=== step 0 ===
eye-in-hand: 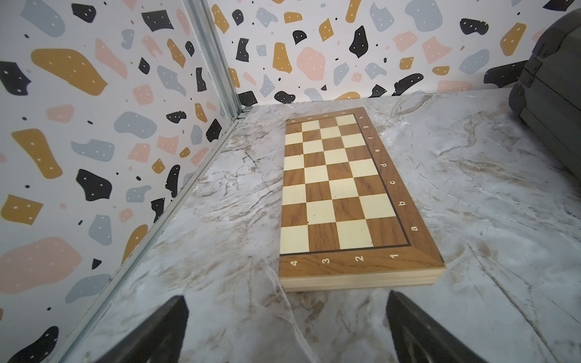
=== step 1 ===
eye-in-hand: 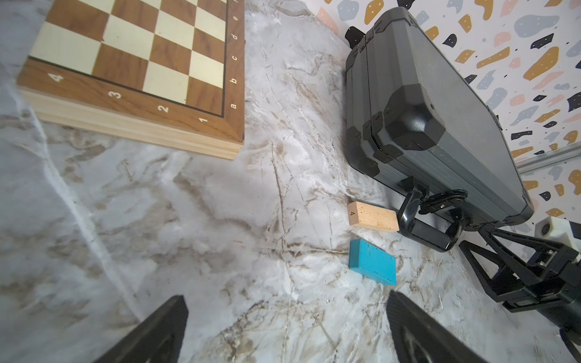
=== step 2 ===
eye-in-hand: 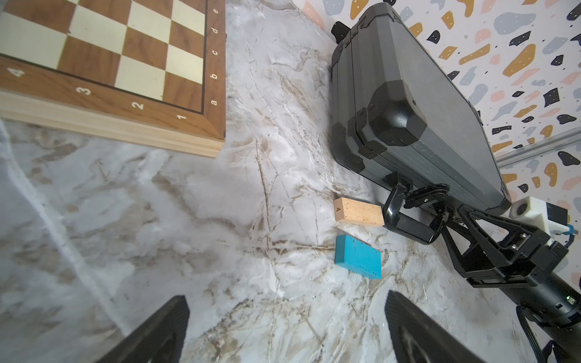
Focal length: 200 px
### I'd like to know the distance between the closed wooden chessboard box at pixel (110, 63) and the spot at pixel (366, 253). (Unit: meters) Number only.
0.267

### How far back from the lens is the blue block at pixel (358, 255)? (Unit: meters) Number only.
0.221

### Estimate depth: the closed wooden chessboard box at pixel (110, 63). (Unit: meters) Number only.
0.130

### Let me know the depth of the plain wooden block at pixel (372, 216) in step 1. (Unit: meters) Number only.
0.241

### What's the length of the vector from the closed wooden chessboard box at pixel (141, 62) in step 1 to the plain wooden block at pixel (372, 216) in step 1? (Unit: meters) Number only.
0.252

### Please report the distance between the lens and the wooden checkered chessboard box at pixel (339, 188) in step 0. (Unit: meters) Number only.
0.210

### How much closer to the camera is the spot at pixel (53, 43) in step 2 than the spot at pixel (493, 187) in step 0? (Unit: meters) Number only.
0.096

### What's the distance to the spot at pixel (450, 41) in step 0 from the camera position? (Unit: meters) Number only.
0.336

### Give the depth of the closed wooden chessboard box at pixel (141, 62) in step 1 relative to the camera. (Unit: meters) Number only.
0.139

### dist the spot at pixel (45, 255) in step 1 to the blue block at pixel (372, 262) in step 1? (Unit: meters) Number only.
0.249

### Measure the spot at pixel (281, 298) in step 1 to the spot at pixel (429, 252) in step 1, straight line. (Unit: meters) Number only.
0.260

